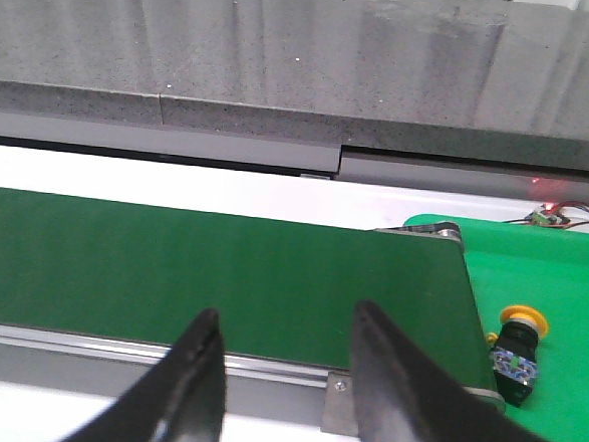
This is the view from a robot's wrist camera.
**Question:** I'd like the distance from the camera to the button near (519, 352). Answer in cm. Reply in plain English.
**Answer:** It's roughly 40.1 centimeters from the lens.

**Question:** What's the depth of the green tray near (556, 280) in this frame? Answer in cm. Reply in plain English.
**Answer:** The camera is 51.4 centimeters from the green tray near (556, 280).

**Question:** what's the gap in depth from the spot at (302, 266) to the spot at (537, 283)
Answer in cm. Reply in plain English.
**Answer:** The spot at (537, 283) is 10.4 centimeters farther back.

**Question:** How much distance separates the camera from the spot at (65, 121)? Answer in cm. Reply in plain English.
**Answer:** I'd estimate 61.4 centimeters.

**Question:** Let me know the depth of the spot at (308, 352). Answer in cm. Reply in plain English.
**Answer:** It's roughly 34.0 centimeters from the lens.

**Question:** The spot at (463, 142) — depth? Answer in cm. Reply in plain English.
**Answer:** Roughly 57.2 centimeters from the viewpoint.

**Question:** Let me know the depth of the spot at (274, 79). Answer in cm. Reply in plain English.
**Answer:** Maybe 62.9 centimeters.

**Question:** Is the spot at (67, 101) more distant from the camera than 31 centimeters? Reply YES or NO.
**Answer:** YES.

